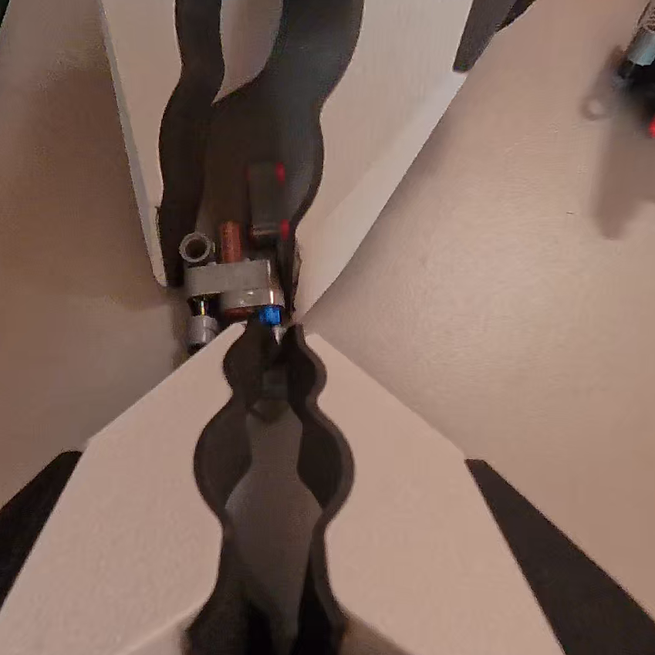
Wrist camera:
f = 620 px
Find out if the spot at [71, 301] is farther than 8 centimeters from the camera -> yes
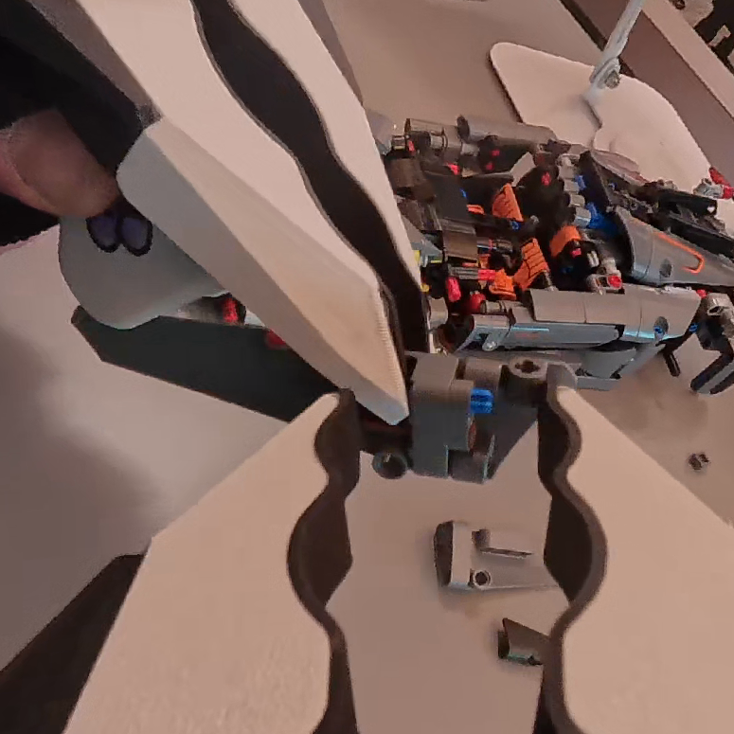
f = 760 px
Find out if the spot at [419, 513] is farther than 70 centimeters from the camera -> no
